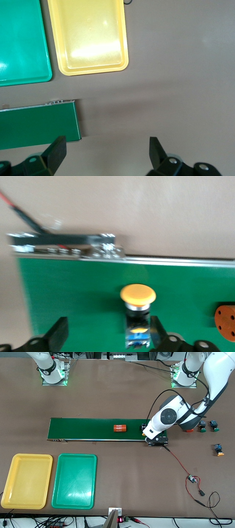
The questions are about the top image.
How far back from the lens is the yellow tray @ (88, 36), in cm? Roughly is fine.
54 cm
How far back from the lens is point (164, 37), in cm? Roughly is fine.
55 cm
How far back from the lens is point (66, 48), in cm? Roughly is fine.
55 cm
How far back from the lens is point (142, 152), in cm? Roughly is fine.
63 cm
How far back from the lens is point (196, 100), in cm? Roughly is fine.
59 cm
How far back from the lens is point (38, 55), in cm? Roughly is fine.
55 cm
